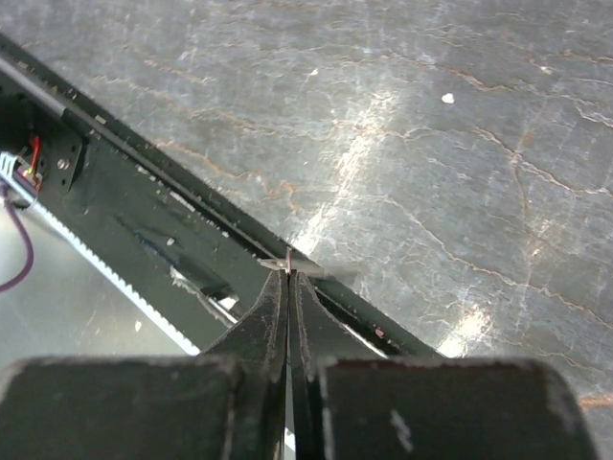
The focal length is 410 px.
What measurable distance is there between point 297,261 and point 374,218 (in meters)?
0.07

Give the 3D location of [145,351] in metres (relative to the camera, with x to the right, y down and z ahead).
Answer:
(-0.166, 0.125, 0.419)

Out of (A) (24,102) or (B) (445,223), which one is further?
(A) (24,102)

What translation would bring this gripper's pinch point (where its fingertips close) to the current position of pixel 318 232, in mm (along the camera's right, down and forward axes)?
(16, -16, 173)

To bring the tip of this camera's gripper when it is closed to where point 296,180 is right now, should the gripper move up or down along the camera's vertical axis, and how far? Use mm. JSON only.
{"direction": "up", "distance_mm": 57}

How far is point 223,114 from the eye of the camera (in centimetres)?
34.5

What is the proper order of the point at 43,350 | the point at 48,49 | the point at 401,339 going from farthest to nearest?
the point at 43,350 → the point at 48,49 → the point at 401,339

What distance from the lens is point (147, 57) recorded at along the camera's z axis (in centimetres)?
37.2

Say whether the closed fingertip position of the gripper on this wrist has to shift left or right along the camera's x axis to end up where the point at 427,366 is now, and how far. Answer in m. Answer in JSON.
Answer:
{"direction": "right", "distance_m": 0.016}

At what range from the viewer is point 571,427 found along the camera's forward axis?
31mm

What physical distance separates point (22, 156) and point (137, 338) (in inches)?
9.70

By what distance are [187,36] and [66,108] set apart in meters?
0.18

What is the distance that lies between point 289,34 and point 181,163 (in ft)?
0.48

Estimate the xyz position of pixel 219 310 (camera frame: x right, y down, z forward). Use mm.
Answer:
(-77, 72, 366)

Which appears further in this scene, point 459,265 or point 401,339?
point 401,339

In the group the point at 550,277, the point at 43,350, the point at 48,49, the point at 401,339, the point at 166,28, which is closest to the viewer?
the point at 550,277

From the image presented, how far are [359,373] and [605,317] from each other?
11.02 inches

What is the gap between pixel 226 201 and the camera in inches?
14.15

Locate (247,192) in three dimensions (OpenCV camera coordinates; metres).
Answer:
(-0.049, -0.032, 0.344)

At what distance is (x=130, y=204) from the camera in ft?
1.31

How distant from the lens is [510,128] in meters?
0.26

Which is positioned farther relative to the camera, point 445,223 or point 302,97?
point 302,97

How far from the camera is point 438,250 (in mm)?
285

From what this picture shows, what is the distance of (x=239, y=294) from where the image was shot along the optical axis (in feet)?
1.18

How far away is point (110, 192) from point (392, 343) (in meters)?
0.31

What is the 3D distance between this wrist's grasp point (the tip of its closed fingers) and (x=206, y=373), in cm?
11.6

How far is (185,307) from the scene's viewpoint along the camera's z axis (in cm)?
38.4
